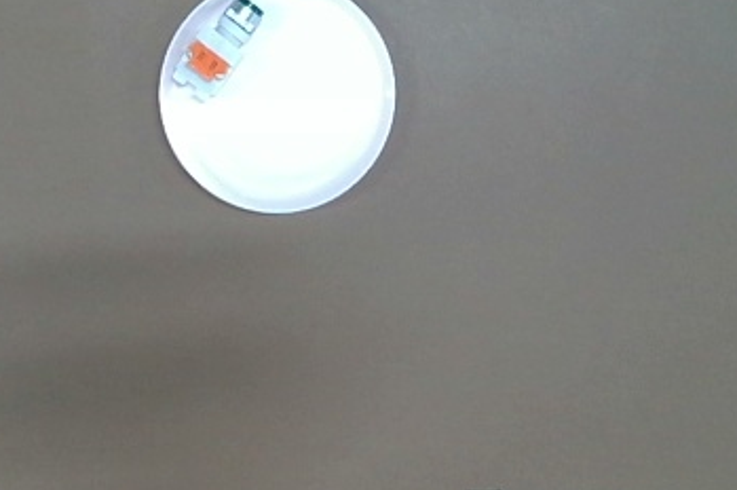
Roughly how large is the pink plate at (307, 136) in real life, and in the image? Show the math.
Physical size: about 18.7 cm
Opposite edges: (192, 180), (361, 11)
Size in the image = sqrt((361 - 192)^2 + (180 - 11)^2) = 239 px
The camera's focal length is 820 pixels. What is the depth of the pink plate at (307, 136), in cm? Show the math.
Depth = focal length * physical size / size in the image = 820 * 18.7 / 239 = 64.2 cm
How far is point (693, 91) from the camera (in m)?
0.65
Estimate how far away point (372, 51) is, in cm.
64.1
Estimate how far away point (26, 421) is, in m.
0.69
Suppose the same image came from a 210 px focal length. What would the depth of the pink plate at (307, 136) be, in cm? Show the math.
Depth = focal length * physical size / size in the image = 210 * 18.7 / 239 = 16.4 cm
